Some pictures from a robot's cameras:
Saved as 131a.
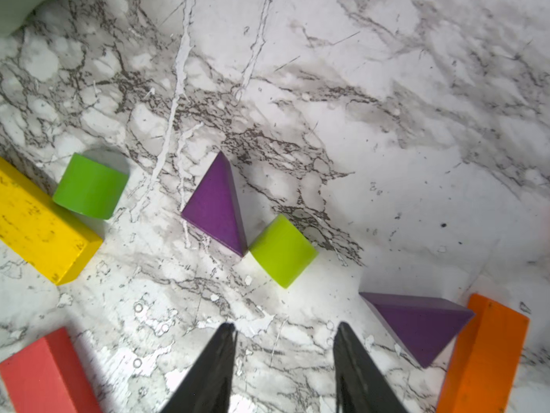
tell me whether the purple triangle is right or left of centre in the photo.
right
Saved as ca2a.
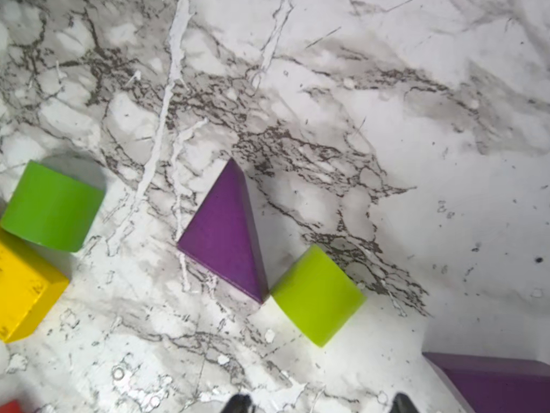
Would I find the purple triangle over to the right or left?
right
